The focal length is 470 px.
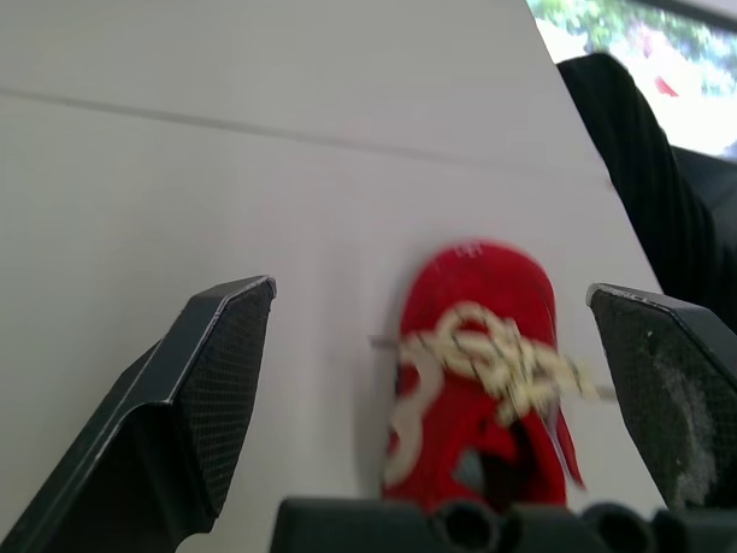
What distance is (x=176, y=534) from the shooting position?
67 millimetres

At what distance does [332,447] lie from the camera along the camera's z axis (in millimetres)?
183

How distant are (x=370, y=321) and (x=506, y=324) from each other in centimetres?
6.2

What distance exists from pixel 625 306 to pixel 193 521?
0.08 m

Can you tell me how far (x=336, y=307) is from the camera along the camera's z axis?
0.719 feet

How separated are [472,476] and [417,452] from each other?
0.02 meters

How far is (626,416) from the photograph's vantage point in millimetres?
86

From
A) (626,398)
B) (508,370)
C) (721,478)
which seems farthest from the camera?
(508,370)

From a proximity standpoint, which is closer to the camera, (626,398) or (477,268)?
(626,398)

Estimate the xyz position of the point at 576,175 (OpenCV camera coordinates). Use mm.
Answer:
(146, -72, 329)

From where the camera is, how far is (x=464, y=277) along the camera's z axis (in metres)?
0.21

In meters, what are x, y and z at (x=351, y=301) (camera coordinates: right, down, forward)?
(-0.008, 0.011, 0.223)

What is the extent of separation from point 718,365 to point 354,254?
18.6 cm

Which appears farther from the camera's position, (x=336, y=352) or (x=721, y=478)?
(x=336, y=352)

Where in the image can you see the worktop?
[131,143]

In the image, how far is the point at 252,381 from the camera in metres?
0.09

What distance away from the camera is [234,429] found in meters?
0.08

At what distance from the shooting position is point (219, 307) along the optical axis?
0.07m
